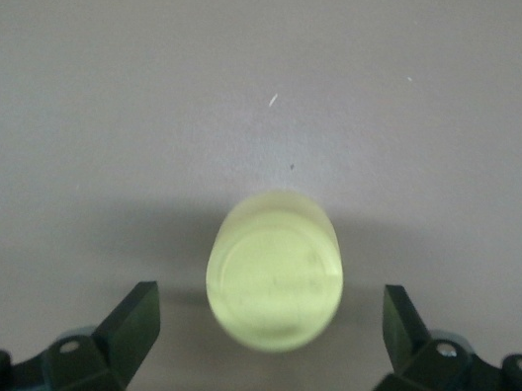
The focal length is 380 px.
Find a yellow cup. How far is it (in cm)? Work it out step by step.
Position in the image: (275, 269)
Edge pixels: (206, 271), (342, 271)
Span in the image = 342 - 206 = 136 px
Real span ≈ 5.6 cm
Depth = focal length × real span / span in the image = 380 × 5.6 / 136 = 15.6 cm
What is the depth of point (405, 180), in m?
0.245
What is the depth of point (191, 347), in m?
0.227
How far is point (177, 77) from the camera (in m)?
0.244
